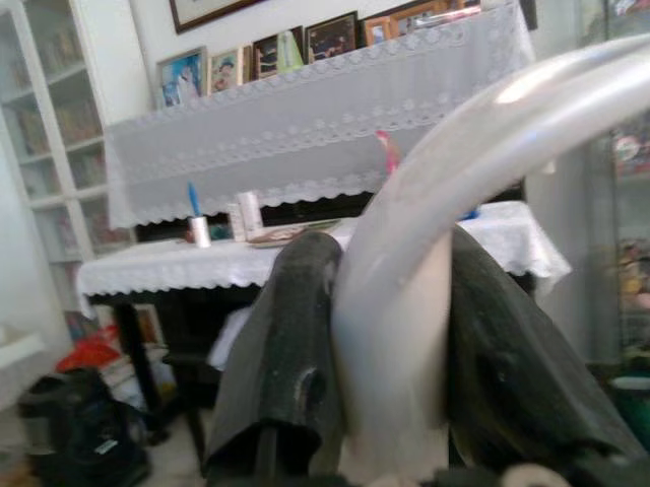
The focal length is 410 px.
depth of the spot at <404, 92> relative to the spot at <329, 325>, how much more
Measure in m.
around 1.004 m

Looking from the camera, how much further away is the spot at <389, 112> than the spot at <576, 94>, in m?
around 1.022 m

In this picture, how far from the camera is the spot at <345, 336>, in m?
around 0.067 m

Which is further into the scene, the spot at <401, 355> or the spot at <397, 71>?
the spot at <397, 71>

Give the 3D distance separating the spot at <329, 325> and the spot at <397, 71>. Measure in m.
around 1.109 m

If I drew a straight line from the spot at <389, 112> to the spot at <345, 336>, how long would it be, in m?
around 1.106 m

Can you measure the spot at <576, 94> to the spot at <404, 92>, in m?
around 1.065 m

